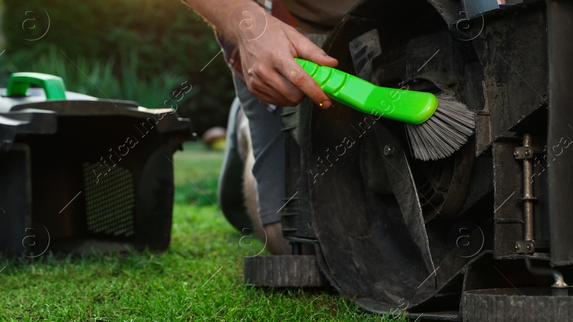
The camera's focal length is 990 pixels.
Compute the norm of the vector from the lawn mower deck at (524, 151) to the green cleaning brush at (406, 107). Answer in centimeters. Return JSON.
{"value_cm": 14.5}

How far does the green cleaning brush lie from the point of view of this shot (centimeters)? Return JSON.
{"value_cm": 96.7}

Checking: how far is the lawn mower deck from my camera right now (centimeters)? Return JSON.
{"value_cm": 87.0}

